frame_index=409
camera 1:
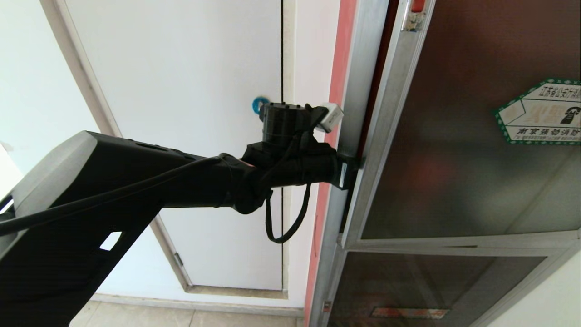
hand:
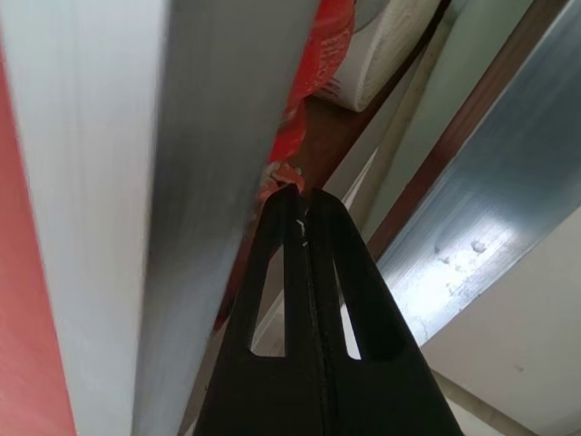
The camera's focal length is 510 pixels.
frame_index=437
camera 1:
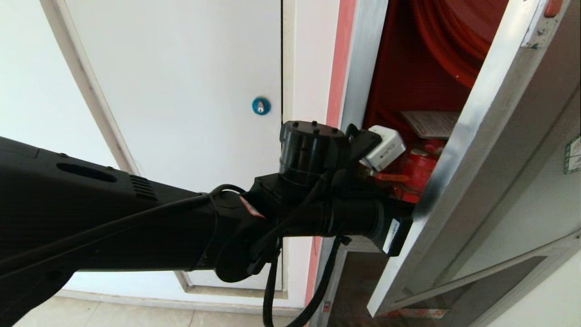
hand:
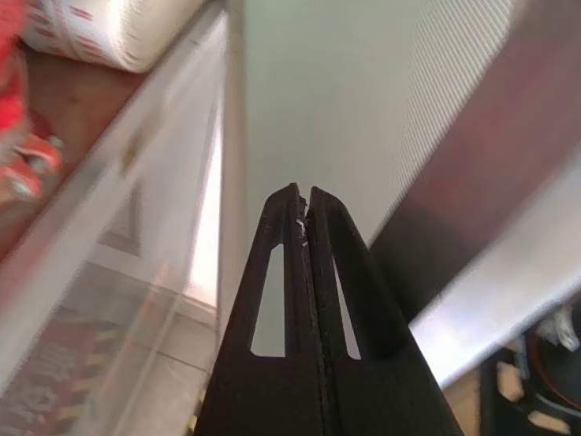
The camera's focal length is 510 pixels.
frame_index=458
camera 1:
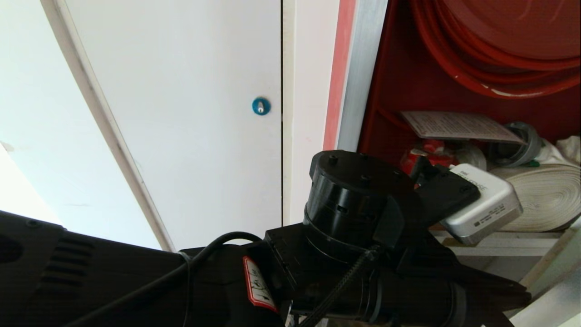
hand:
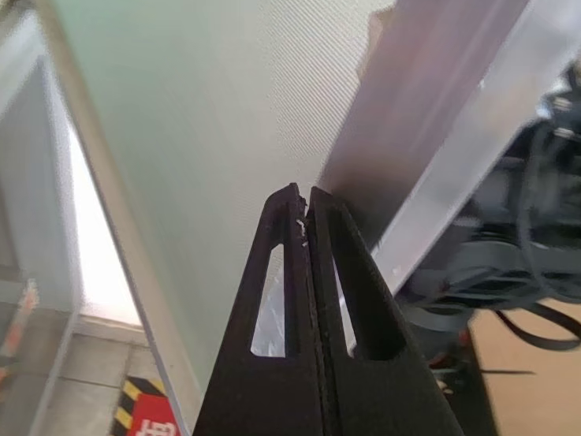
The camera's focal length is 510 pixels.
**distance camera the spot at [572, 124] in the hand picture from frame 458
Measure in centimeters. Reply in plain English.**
From the lens, the spot at [572, 124] in the hand picture from frame 458 is about 31.2 centimeters away.

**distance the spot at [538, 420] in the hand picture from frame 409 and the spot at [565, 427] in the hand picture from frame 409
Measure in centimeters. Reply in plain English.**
The segment joining the spot at [538, 420] in the hand picture from frame 409 and the spot at [565, 427] in the hand picture from frame 409 has a length of 4.9 centimeters.

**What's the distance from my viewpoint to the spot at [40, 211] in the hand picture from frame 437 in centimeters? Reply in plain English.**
In camera coordinates, the spot at [40, 211] in the hand picture from frame 437 has a depth of 40.0 centimeters.

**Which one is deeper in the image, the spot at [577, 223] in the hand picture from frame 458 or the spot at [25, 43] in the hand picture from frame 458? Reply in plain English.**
In terms of distance to the camera, between the spot at [25, 43] in the hand picture from frame 458 and the spot at [577, 223] in the hand picture from frame 458 the larger belongs to the spot at [25, 43] in the hand picture from frame 458.

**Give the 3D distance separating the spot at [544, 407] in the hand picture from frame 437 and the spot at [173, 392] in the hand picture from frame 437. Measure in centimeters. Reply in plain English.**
Taking depth into account, the spot at [544, 407] in the hand picture from frame 437 and the spot at [173, 392] in the hand picture from frame 437 are 119.0 centimeters apart.

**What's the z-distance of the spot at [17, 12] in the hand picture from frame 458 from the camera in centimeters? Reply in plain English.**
The picture puts the spot at [17, 12] in the hand picture from frame 458 at a depth of 58.5 centimeters.

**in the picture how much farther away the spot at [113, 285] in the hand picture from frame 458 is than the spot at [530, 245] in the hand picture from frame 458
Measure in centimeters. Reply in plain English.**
From the viewpoint, the spot at [113, 285] in the hand picture from frame 458 is farther than the spot at [530, 245] in the hand picture from frame 458 by approximately 75.5 centimeters.

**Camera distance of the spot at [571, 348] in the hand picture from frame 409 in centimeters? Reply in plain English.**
The spot at [571, 348] in the hand picture from frame 409 sits 95.2 centimeters from the camera.

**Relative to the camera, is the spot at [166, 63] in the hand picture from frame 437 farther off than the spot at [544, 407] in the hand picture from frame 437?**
Yes

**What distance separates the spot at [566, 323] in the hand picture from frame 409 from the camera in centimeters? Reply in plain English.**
The distance from the camera to the spot at [566, 323] in the hand picture from frame 409 is 92.2 centimeters.

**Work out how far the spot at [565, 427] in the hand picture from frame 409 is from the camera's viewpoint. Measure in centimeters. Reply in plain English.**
The spot at [565, 427] in the hand picture from frame 409 sits 108.8 centimeters from the camera.

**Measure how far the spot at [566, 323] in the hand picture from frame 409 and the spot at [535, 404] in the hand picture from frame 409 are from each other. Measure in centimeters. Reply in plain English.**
In the real scene, the spot at [566, 323] in the hand picture from frame 409 and the spot at [535, 404] in the hand picture from frame 409 are separated by 26.1 centimeters, point to point.

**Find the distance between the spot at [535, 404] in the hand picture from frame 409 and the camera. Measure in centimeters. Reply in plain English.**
The camera sees the spot at [535, 404] in the hand picture from frame 409 at a depth of 108.7 centimeters.

